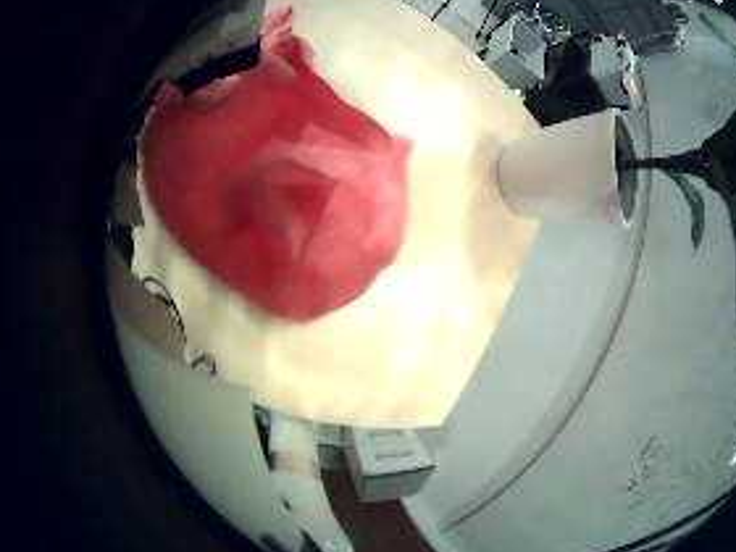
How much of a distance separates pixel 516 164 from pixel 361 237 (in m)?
0.271

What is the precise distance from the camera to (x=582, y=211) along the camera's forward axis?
0.143 m

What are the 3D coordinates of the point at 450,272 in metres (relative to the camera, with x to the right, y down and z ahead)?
(0.136, -0.005, 0.312)

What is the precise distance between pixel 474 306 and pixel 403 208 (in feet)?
0.832

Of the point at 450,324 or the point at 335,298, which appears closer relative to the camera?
the point at 335,298

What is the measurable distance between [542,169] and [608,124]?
0.372 ft

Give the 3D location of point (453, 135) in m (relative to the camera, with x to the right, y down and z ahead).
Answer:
(0.117, -0.226, 0.246)

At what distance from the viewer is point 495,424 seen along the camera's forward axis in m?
0.633

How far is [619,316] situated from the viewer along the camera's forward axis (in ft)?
0.896

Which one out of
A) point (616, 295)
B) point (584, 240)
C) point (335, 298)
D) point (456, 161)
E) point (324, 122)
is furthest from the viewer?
point (584, 240)

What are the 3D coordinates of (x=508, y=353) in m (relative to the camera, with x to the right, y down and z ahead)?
(0.557, 0.362, 0.671)

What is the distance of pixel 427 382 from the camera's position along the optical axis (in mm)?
374

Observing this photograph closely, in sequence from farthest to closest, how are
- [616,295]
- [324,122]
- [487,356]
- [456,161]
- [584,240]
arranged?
[487,356] → [584,240] → [616,295] → [456,161] → [324,122]

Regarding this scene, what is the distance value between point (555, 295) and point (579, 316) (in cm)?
13.1

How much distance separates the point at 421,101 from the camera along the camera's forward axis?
0.748ft

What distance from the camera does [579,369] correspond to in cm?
37.4

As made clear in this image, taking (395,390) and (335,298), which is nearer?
(335,298)

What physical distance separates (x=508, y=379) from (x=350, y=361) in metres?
0.722

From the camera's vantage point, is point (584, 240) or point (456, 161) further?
point (584, 240)

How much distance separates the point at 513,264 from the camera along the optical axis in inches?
12.76

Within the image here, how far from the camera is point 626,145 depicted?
0.072m

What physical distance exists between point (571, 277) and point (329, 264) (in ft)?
2.690

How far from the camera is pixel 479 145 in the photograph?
25.2 centimetres
